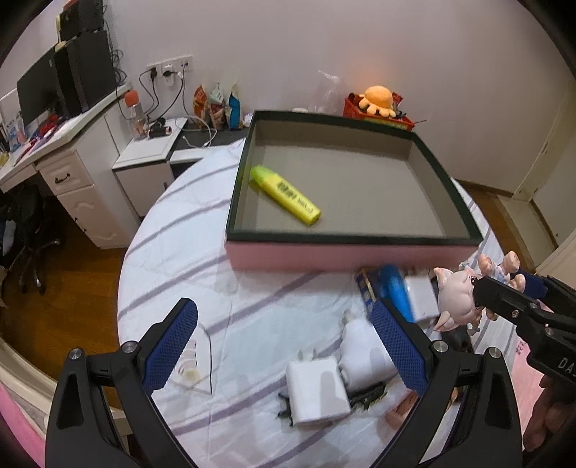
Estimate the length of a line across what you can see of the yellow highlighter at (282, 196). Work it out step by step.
Actual size: about 2.9 cm
Edges: (277, 204), (292, 185)
Apparent size = sqrt((292 - 277)^2 + (204 - 185)^2) = 24 px
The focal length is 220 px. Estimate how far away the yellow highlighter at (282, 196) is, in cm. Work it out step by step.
Depth = focal length * actual size / apparent size = 220 * 2.9 / 24 = 26.6 cm
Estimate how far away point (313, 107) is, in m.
0.982
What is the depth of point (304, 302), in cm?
19.8
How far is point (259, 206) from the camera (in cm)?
26.0
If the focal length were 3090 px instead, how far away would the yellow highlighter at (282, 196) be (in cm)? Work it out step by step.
Depth = focal length * actual size / apparent size = 3090 * 2.9 / 24 = 373.4 cm
